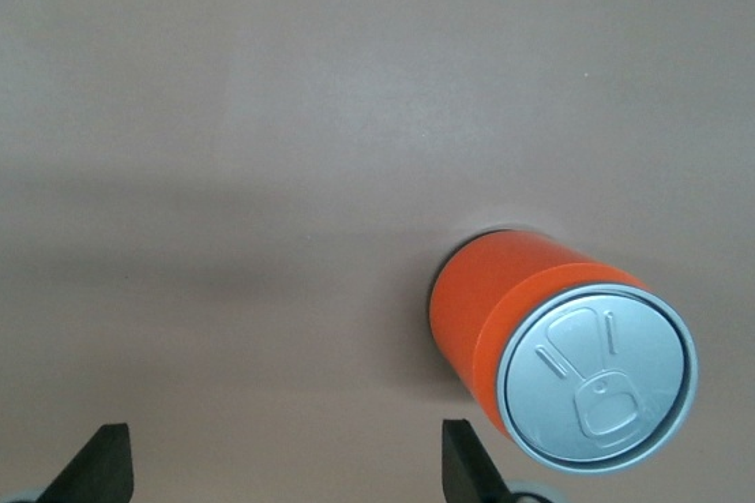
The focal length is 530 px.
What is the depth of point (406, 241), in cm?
59.9
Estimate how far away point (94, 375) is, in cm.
61.9
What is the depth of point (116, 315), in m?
0.61
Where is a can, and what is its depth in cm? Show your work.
Location: (574, 357)
Opposite edges: (493, 423), (626, 273)
Apparent size = √((626 − 493)² + (423 − 273)²) = 200 px
Real size ≈ 16.2 cm
Distance = focal length × real size ÷ apparent size = 530 × 16.2 ÷ 200 = 42.9 cm
